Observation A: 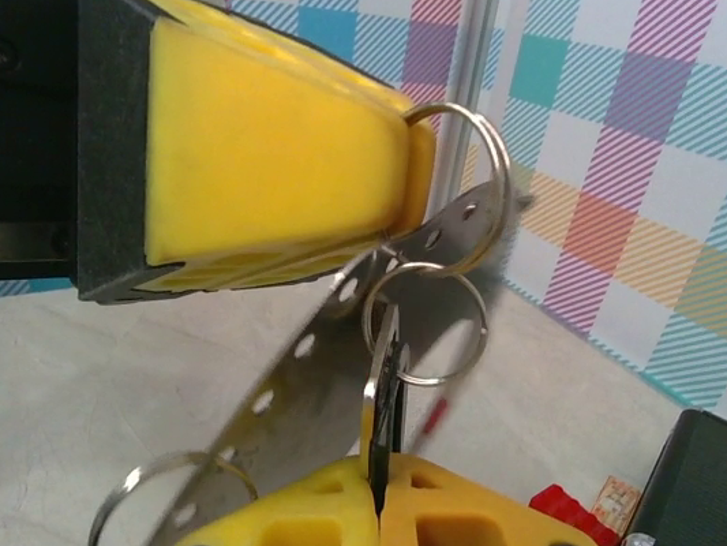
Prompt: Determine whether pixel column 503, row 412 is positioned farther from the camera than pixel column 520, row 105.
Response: no

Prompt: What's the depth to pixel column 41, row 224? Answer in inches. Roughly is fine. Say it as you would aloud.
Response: five inches

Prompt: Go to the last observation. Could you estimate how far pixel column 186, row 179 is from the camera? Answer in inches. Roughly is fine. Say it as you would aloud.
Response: three inches

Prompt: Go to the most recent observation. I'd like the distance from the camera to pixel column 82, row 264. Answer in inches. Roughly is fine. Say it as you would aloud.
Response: four inches

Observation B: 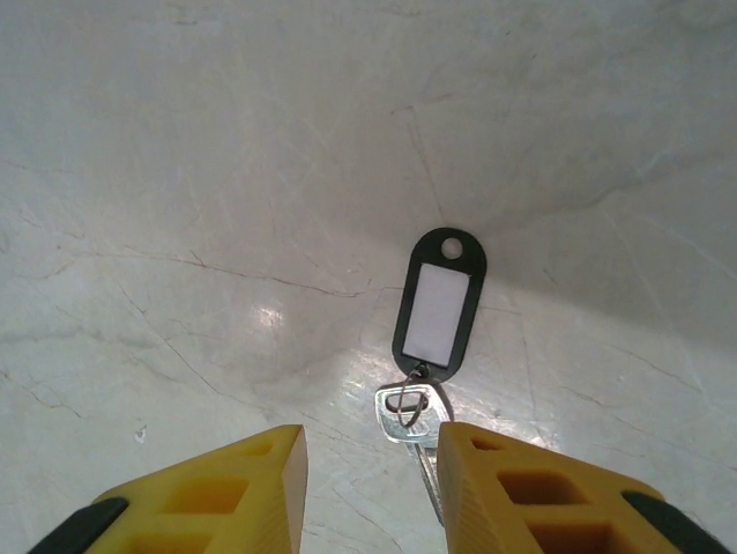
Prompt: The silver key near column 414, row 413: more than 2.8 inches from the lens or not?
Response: yes

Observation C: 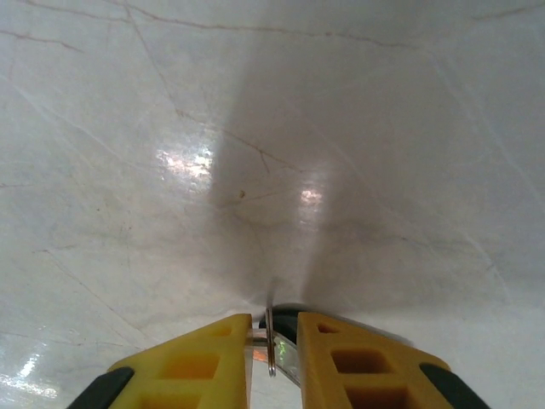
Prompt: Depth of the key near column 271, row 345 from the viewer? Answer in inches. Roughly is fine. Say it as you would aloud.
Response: four inches

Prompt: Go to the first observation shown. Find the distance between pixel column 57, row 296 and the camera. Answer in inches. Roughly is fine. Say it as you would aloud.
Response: twenty-five inches

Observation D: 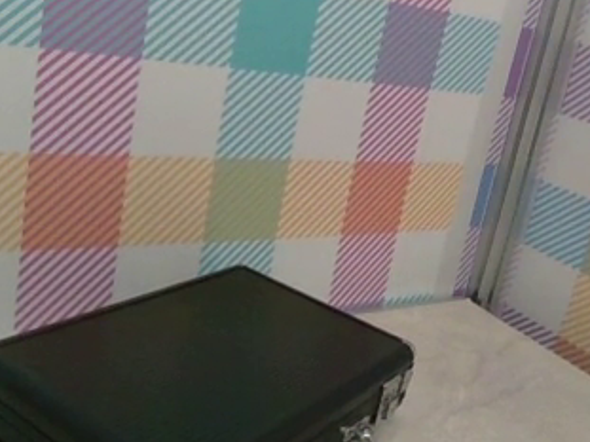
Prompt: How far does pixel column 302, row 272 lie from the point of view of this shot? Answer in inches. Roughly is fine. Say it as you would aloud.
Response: thirty-three inches

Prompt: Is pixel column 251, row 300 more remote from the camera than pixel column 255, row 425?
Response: yes

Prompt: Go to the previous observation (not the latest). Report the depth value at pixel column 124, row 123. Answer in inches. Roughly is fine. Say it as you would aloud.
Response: three inches

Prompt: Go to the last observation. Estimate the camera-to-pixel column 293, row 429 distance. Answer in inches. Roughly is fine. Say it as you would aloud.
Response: twenty inches

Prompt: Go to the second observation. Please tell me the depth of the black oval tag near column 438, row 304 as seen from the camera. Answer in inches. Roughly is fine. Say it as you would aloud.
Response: five inches

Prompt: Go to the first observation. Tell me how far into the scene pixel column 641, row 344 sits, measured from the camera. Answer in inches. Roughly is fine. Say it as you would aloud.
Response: twenty-six inches

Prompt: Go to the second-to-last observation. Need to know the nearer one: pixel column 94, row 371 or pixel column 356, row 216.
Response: pixel column 356, row 216

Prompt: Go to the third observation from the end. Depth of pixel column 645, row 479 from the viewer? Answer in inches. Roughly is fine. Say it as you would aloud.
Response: five inches

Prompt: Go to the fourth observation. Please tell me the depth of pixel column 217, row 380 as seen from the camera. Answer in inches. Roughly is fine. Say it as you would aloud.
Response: twenty-one inches

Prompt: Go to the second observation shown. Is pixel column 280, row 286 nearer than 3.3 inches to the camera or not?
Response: no

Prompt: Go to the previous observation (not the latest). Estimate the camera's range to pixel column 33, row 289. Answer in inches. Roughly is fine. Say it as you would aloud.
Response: four inches

